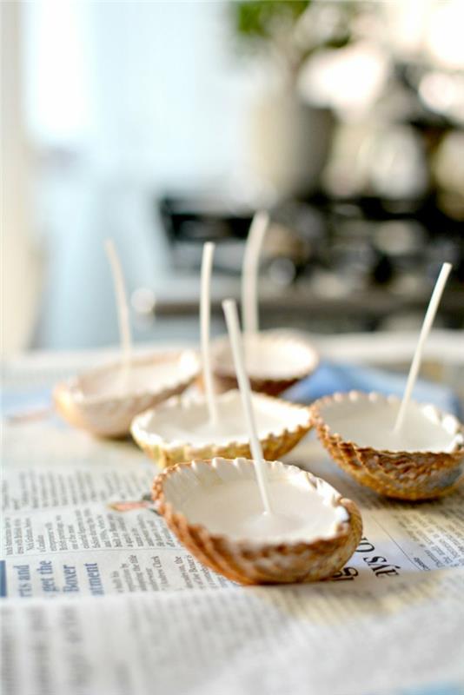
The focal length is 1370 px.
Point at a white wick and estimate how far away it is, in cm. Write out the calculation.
Position in the image: (247, 400)
Endpoints: (228, 299), (268, 512)
Span in the image = sqrt((268 - 228)^2 + (512 - 299)^2) = 217 px
Physical span: about 5.9 cm
Depth = focal length * physical span / span in the image = 1370 * 5.9 / 217 = 37.2 cm
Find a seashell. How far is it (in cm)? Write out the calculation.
Position in the image: (250, 550)
Endpoints: (153, 494), (353, 552)
Span in the image = sqrt((353 - 153)^2 + (552 - 494)^2) = 208 px
Physical span: about 5.4 cm
Depth = focal length * physical span / span in the image = 1370 * 5.4 / 208 = 35.6 cm
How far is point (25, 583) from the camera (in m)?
0.37
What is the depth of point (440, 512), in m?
0.42
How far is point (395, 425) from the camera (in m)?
0.45
